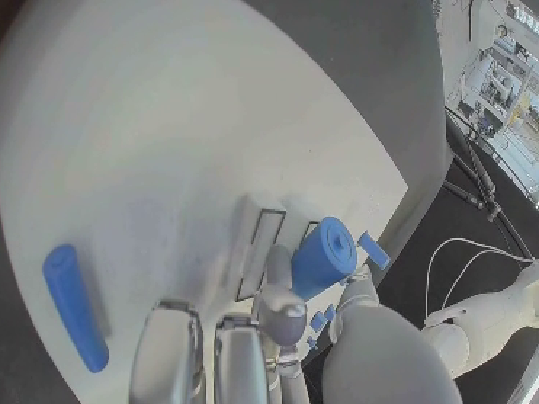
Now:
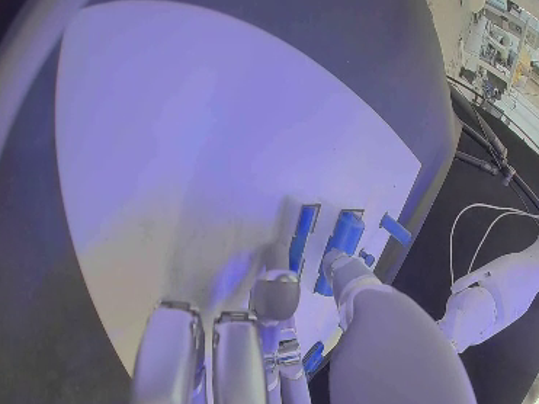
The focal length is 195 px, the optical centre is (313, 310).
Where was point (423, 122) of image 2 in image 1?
[415, 145]
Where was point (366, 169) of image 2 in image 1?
[348, 181]
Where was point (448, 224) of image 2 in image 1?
[427, 254]
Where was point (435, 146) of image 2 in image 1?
[424, 172]
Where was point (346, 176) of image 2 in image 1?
[323, 184]
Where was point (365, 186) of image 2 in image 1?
[344, 200]
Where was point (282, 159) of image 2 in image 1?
[244, 149]
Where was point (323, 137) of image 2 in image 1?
[298, 133]
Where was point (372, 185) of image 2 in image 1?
[353, 200]
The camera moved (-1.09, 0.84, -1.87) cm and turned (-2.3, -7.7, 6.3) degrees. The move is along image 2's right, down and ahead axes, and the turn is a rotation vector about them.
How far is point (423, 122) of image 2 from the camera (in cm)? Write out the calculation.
In image 1: (415, 145)
Lens distortion: too large to triangulate
Depth by eye ≈ 19.3 cm
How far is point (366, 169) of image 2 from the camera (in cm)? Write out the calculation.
In image 1: (348, 181)
Lens distortion: too large to triangulate
Depth by eye ≈ 15.9 cm
